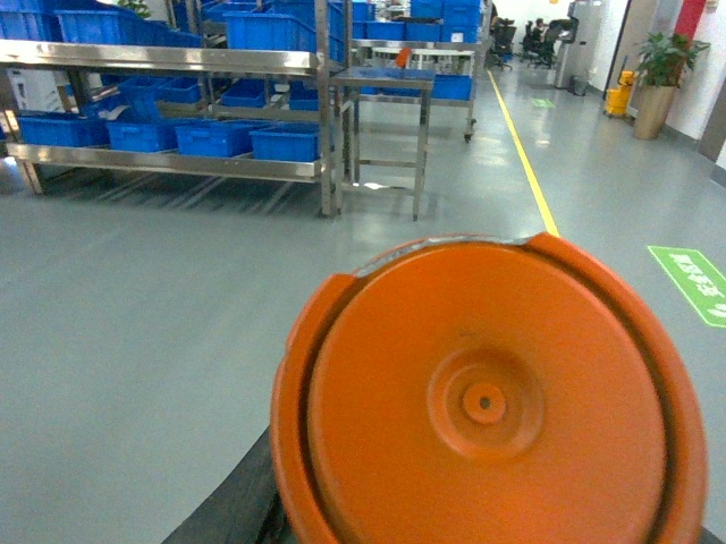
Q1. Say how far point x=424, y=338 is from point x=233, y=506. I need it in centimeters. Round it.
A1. Approx. 4 centimeters.

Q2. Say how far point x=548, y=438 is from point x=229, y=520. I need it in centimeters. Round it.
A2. Approx. 5 centimeters.

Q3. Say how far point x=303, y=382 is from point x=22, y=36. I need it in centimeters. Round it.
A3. Approx. 313 centimeters.

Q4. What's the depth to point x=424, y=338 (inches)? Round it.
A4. Approx. 3 inches.

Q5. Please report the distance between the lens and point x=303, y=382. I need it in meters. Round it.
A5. Approx. 0.07 meters.

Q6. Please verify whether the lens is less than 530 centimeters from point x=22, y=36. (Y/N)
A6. Y.

